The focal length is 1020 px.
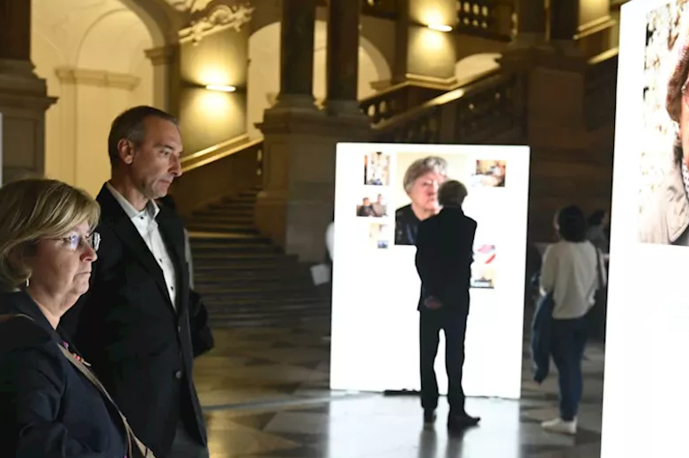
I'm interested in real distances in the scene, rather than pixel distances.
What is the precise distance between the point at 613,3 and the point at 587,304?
2090cm

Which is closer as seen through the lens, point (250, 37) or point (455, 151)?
point (455, 151)

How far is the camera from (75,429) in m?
1.97

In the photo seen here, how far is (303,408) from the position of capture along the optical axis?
775 centimetres

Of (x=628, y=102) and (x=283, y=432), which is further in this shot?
(x=283, y=432)

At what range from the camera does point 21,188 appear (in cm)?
211

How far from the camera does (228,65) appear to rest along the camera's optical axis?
67.6ft

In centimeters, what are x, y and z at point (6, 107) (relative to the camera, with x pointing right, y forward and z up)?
(-435, 1317, 156)

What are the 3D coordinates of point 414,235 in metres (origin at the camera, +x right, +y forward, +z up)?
(0.58, 8.42, -0.06)

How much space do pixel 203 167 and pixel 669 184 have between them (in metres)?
16.6

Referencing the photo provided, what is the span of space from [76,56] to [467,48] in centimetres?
915

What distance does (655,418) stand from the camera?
2148 mm

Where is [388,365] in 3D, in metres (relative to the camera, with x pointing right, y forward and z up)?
(0.38, 8.54, -1.15)

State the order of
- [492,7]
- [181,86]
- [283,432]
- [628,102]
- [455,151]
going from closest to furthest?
[628,102] → [283,432] → [455,151] → [181,86] → [492,7]

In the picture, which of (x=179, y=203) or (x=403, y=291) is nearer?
(x=403, y=291)

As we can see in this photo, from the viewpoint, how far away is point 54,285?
6.91ft

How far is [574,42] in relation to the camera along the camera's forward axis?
17.1 m

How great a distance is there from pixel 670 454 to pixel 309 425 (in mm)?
5229

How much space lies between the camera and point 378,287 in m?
8.46

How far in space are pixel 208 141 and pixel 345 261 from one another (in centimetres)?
1235

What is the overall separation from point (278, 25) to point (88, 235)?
74.8ft

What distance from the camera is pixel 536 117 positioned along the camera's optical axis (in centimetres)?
1649

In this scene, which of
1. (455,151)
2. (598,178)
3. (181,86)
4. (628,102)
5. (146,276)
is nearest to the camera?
(628,102)
